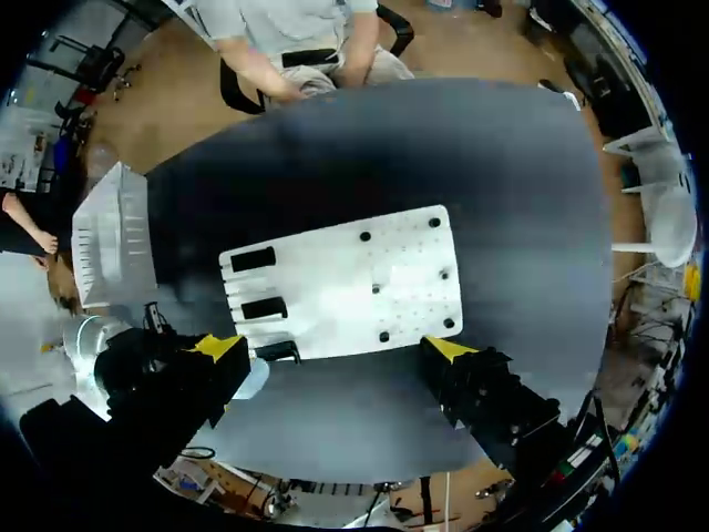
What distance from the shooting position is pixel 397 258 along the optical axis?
26.0 centimetres

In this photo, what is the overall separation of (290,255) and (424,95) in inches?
10.91

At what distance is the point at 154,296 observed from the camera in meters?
0.33

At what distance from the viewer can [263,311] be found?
0.870 feet

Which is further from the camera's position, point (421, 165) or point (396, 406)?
point (396, 406)

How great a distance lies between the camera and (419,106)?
248 mm

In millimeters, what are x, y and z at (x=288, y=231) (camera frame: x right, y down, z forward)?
(-66, -34, 282)

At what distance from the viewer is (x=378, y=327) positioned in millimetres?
268

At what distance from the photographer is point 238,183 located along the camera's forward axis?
28.7 centimetres

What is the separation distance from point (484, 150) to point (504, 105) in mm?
102

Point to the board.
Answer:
(366, 278)

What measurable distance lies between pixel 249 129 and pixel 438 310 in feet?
1.15

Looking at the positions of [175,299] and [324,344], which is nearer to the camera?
[324,344]

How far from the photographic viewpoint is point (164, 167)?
30.8 centimetres

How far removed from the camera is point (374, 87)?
25.3 centimetres

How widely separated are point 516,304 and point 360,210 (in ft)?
0.81

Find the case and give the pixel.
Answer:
[253, 378]

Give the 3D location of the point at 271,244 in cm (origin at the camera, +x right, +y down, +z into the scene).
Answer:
(-8.6, -1.8, 27.9)
